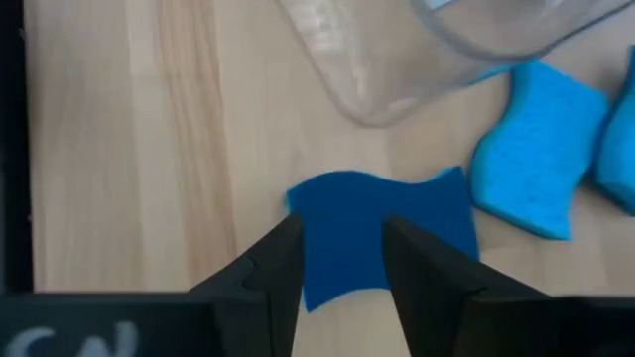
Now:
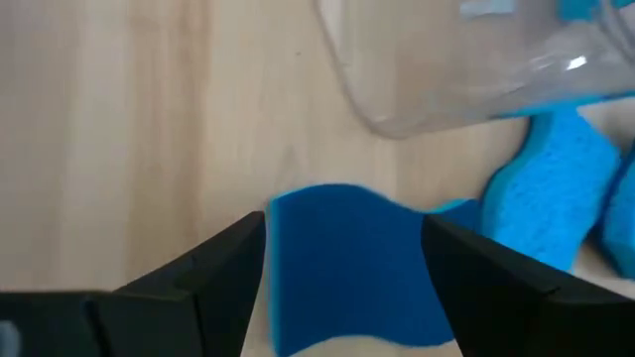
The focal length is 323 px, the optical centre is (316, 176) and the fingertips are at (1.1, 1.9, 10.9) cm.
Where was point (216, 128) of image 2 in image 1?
[236, 144]
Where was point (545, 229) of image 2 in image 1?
[534, 181]
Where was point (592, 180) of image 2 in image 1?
[581, 129]
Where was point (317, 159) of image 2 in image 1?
[319, 153]
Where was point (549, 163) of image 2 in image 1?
[531, 119]
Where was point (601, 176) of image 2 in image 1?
[589, 123]
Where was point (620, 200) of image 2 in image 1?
[609, 144]
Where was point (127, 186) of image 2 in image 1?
[178, 200]
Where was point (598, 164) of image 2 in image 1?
[585, 111]
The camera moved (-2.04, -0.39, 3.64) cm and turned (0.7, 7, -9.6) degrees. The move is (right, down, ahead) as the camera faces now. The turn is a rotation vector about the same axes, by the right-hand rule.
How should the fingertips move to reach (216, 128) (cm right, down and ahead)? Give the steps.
Match in image 1: (236, 144)
Lens distortion: small
Without the rotation = (236, 144) rotated by (-0.7, -7, 9.6) degrees = (199, 130)
Shift in x = 199 − 216 = -17 px
Pixels from centre = 199 − 316 = -117 px
Depth = (focal length × move right − pixels from centre × move ahead) / shift = (323 × (-2.04) − (-117) × 3.64) / (-17) = (-658.92 − (-425.88)) / (-17) = -233.04 / (-17) = 13.7 cm
Right of the camera = (x − centre x) × depth / focal length = (216 − 316) × 13.7 / 323 = -4.2 cm
Down from the camera = (y − centre y) × depth / focal length = (128 − 176) × 13.7 / 323 = -2.0 cm
From the fingertips = (right, down, depth) − fingertips = (-4.2, -2.0, 13.7) − (1.1, 1.9, 10.9) = (-5.3, -3.9, 2.8) cm
If I closed now, would that point be between the fingertips? no
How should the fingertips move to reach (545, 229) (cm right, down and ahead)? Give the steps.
Match in image 1: (534, 181)
Lens distortion: small
Without the rotation = (534, 181) rotated by (-0.7, -7, 9.6) degrees = (477, 215)
Shift in x = 477 − 545 = -68 px
Pixels from centre = 477 − 316 = 161 px
Depth = (focal length × move right − pixels from centre × move ahead) / shift = (323 × (-2.04) − 161 × 3.64) / (-68) = (-658.92 − 586.04) / (-68) = -1244.96 / (-68) = 18.3 cm
Right of the camera ≈ 13.2 cm
Down from the camera ≈ 3.0 cm
From the fingertips = (right, down, depth) − fingertips = (13.2, 3.0, 18.3) − (1.1, 1.9, 10.9) = (12.1, 1.1, 7.4) cm
If I closed now, would that point be between the fingertips? no
